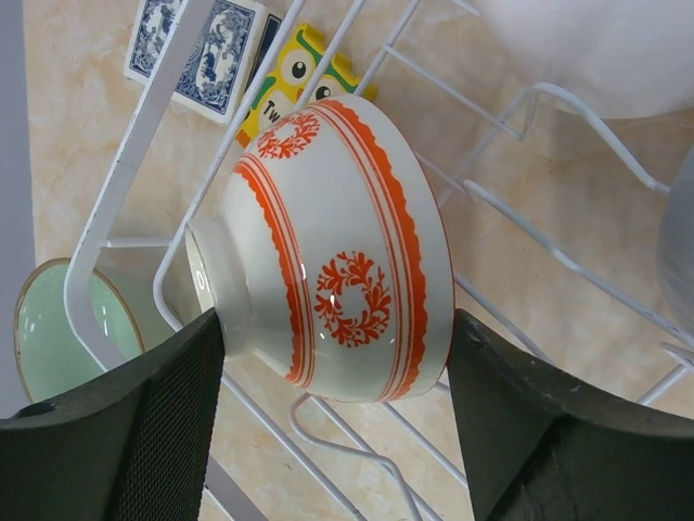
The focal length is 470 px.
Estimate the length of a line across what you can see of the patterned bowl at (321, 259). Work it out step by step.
Real size ~ 8.7 cm
Edges: (286, 116), (352, 400)
Apparent size = sqrt((352 - 286)**2 + (400 - 116)**2) = 292 px
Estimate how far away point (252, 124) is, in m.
0.248
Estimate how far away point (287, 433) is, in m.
0.284
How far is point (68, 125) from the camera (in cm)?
34.1
